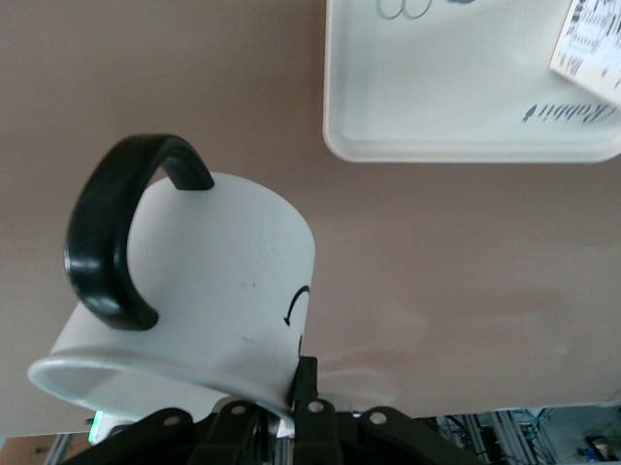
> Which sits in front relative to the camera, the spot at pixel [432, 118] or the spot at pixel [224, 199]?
the spot at pixel [224, 199]
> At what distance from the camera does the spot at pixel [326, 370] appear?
64.1 centimetres
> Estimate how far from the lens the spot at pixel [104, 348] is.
10.7 centimetres
